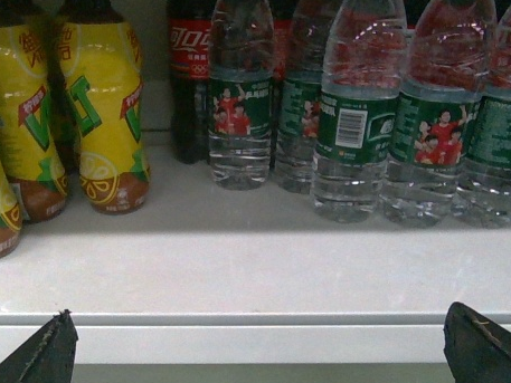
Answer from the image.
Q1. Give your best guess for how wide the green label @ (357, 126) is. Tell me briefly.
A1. 5.9 cm

